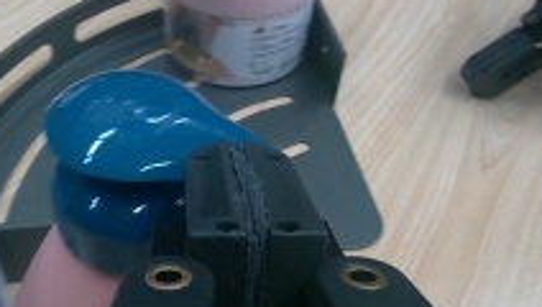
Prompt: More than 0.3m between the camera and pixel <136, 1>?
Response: yes

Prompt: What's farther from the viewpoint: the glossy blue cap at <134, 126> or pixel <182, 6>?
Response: pixel <182, 6>

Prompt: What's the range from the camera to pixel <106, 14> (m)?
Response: approx. 0.386m

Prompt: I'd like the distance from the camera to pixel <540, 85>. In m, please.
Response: approx. 0.384m

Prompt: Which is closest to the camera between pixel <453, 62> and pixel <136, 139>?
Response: pixel <136, 139>

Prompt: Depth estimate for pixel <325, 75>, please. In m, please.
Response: approx. 0.351m

